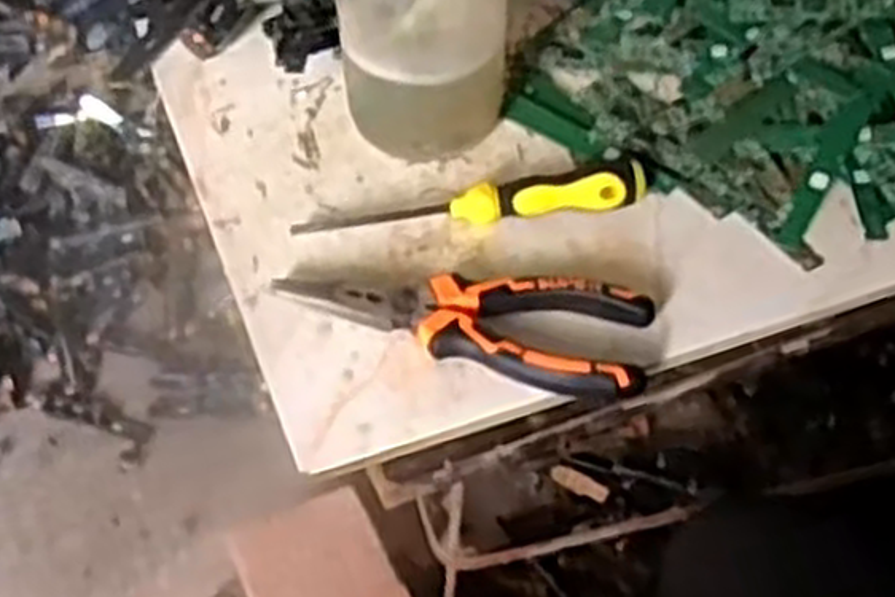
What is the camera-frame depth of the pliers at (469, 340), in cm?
51.4
